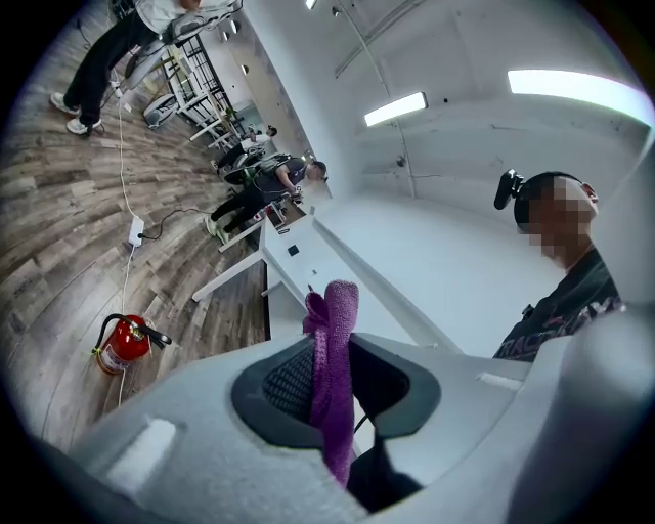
What's the z-distance of the cloth at column 338, row 308 from the camera?
1: 6 cm 2: 11 cm
2
What is the distance between the cloth at column 338, row 308 and the point at column 454, row 144, measured point to point?
1: 1096 cm 2: 413 cm 3: 673 cm 4: 253 cm
4
From the camera's point of view, which is nearer: the point at column 388, row 169 or the point at column 442, row 256?
1: the point at column 388, row 169 2: the point at column 442, row 256
2
What's the depth to the point at column 454, row 144?
1: 139 cm 2: 71 cm
1
Estimate the camera's range to the point at column 192, row 275.
1: 206 cm 2: 28 cm 3: 54 cm 4: 105 cm
4
How far is the point at column 249, row 250 from me, looking through this camera?
1: 143 cm 2: 39 cm 3: 75 cm 4: 273 cm
4
Relative to the camera, is the point at column 377, row 330 farther off than the point at column 449, row 185?
1: Yes 2: No
2
Estimate the true distance between the point at column 192, row 275 and the point at column 449, row 185.
1: 310 cm 2: 499 cm 3: 119 cm 4: 192 cm
1
